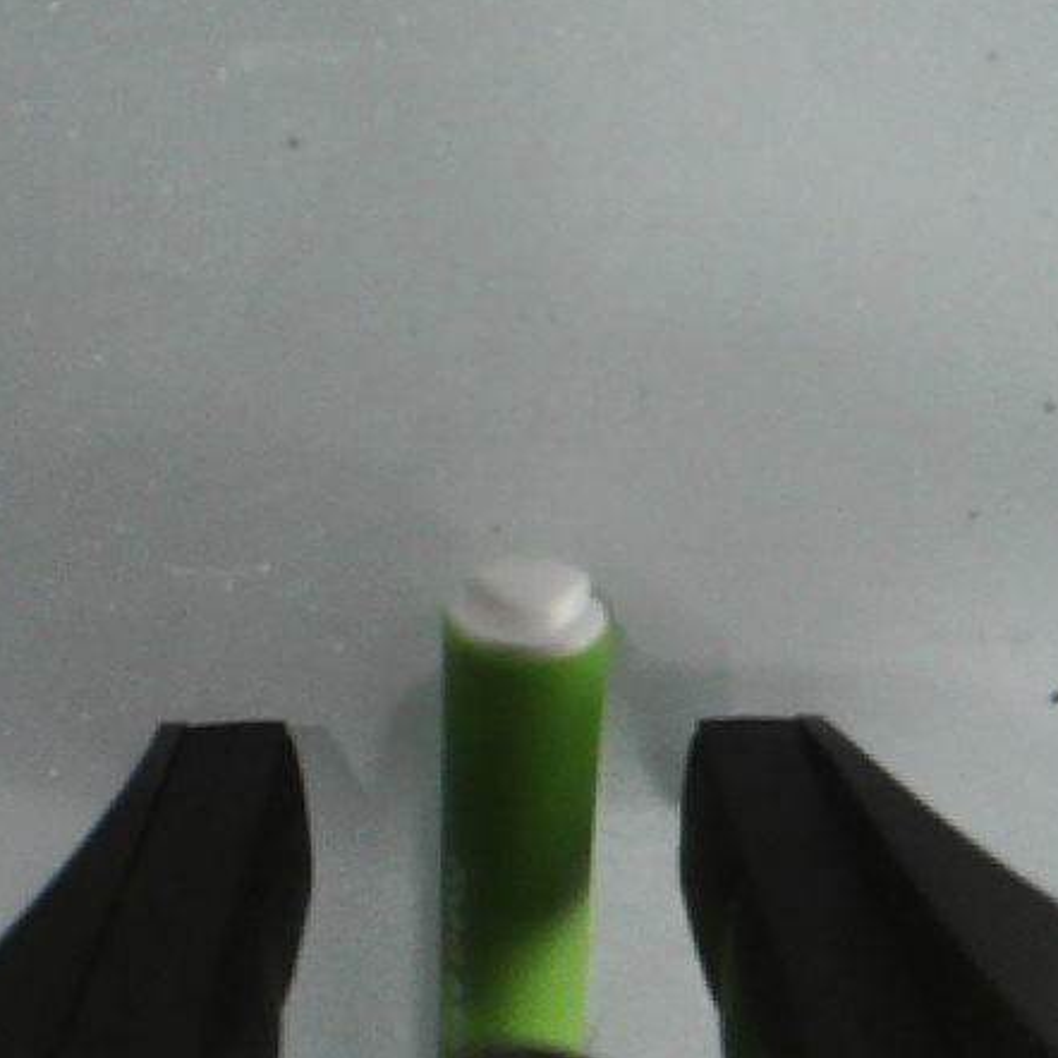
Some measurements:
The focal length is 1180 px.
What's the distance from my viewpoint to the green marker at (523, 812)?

11.8 cm.

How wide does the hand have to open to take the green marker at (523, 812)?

1.6 cm.

